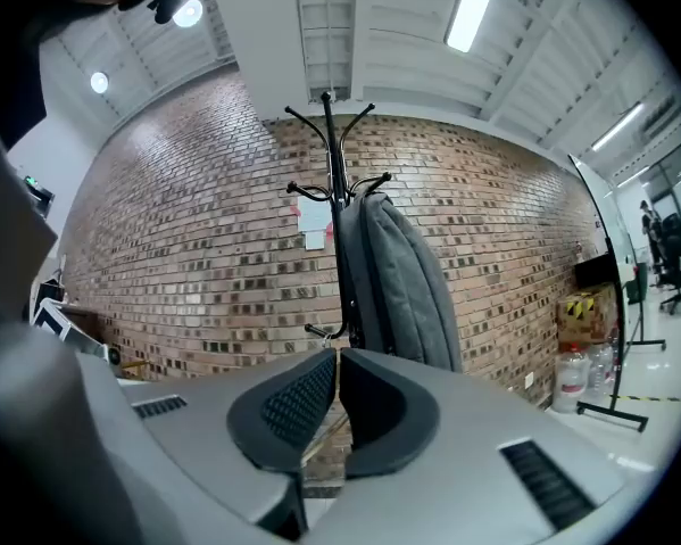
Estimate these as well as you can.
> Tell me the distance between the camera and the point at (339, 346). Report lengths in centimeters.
70.7 centimeters
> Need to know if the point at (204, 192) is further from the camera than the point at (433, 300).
yep
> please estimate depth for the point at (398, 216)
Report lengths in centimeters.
22.4 centimeters
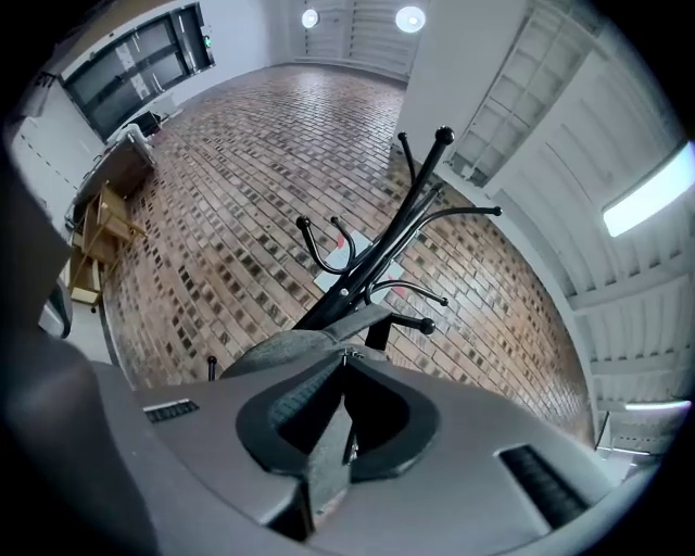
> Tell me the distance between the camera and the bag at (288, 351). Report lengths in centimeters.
12.2 centimeters
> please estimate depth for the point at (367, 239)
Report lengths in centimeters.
72.4 centimeters
